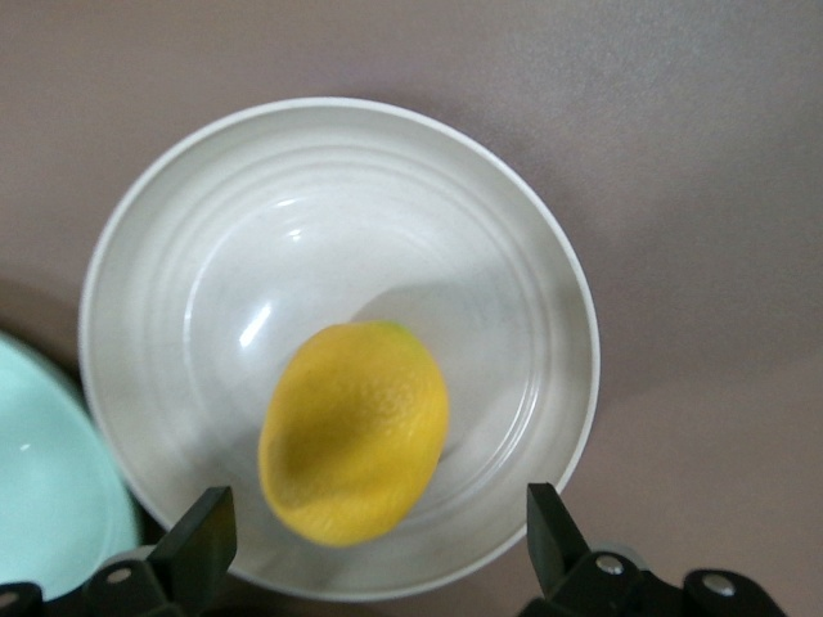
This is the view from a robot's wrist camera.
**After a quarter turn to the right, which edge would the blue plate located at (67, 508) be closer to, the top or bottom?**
top

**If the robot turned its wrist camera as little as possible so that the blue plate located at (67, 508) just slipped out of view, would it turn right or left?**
right

